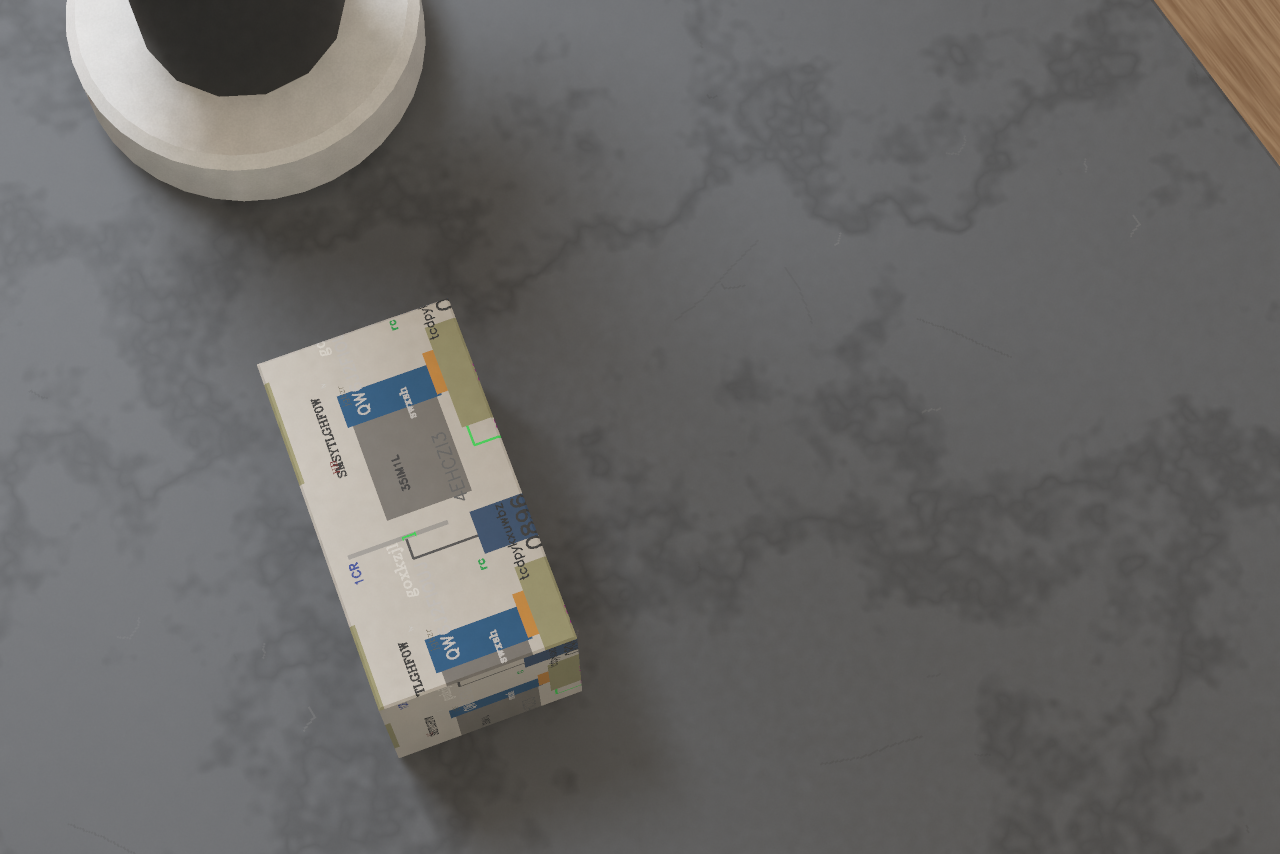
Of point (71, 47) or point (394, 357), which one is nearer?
point (394, 357)

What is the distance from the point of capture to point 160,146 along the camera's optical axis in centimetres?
95.3

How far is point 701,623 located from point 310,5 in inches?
9.82

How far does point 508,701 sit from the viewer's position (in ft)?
2.950

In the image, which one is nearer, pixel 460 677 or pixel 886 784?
pixel 460 677

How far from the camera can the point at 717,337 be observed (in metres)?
0.966

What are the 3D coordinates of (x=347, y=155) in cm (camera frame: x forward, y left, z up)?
(97.1, 10.4, 9.7)

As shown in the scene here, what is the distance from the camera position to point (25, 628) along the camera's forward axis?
93.2 cm

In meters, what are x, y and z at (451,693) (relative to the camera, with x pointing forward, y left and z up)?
(0.861, 0.060, -0.084)

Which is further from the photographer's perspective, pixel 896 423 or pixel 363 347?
pixel 896 423

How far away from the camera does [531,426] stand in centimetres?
95.5

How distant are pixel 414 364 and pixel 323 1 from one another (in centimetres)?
14.0

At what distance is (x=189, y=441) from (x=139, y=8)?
0.151 metres

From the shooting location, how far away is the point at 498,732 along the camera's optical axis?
921mm

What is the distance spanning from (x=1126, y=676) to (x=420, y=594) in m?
0.247

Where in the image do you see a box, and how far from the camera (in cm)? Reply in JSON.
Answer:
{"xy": [423, 527], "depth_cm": 86.6}

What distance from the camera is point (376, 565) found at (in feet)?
2.827

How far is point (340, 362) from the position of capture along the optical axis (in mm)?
883
